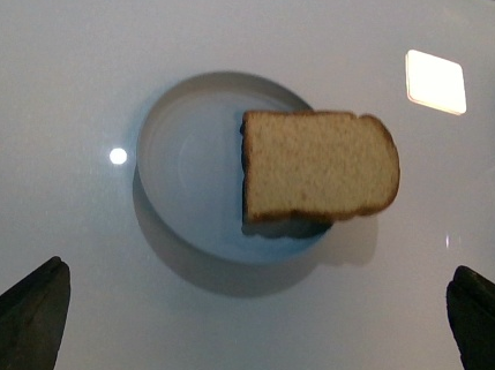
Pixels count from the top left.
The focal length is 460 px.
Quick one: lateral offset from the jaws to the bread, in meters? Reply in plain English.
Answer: It's 0.085 meters to the right.
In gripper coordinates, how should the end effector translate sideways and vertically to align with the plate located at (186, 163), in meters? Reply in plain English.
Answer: Move the gripper 0.033 meters to the left and 0.124 meters down.
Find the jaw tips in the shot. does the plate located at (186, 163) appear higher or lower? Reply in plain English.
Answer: In the shot, the plate located at (186, 163) appears higher than the jaw tips.
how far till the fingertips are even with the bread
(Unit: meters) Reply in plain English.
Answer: The bread is 0.283 meters ahead.
